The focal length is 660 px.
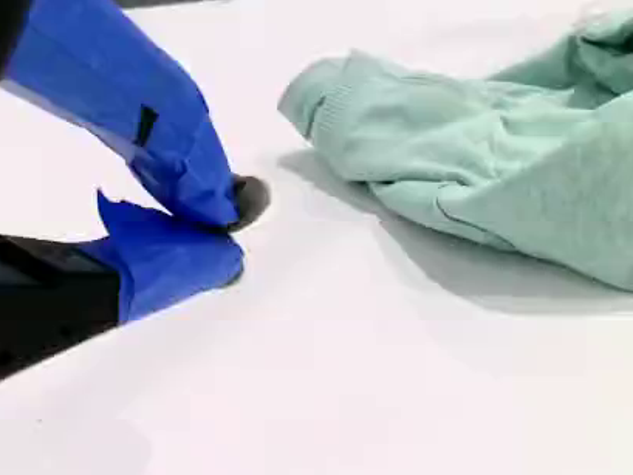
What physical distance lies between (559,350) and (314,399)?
0.200 feet

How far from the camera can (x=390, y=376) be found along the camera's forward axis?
0.167 m

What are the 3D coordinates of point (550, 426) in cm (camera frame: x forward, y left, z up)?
(14.2, -4.9, -4.4)

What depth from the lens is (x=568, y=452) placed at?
5.32 inches

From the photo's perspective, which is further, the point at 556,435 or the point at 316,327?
the point at 316,327

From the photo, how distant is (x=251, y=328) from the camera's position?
19.9cm

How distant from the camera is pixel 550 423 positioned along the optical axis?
0.143 meters

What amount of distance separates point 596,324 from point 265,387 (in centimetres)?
8.6

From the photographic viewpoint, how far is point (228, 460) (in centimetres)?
15.4

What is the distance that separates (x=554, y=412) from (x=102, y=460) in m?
0.107

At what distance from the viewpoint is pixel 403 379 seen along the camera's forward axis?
16.5cm

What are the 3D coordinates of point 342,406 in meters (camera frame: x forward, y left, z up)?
(0.161, -0.006, -0.046)

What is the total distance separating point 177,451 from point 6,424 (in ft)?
0.186

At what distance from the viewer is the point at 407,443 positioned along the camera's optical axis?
5.75 inches

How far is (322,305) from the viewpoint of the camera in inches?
7.91

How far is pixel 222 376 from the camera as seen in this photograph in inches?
7.18

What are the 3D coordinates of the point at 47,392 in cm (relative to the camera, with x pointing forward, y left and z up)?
(19.3, 7.9, -5.0)

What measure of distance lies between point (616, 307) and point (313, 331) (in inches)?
3.15

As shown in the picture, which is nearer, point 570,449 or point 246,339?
point 570,449

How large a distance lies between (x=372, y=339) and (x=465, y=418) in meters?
0.040

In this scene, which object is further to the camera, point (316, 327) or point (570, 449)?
point (316, 327)
